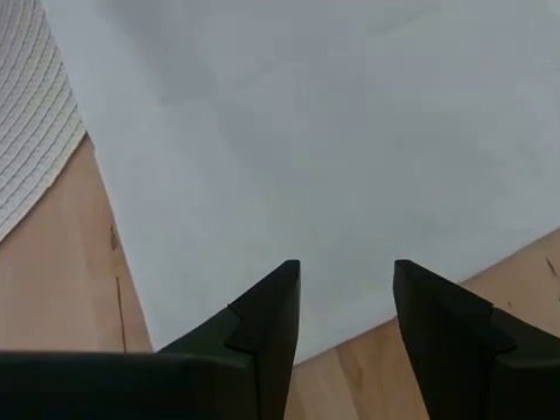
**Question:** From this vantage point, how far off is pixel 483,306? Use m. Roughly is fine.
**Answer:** 0.07m

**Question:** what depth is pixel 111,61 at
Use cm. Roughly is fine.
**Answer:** 19cm

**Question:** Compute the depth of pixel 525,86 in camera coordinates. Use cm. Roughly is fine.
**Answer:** 16cm

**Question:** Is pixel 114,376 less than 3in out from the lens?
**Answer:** Yes

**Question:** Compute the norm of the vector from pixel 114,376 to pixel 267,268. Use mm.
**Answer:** 118mm

